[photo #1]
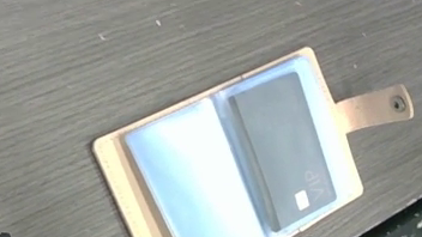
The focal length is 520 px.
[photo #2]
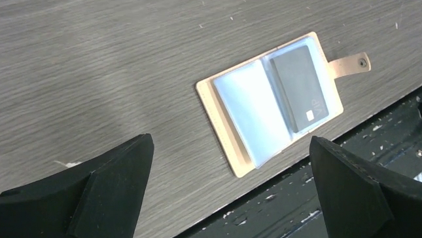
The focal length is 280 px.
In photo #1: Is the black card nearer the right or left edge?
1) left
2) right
2)
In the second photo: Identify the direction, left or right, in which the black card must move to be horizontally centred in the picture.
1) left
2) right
1)
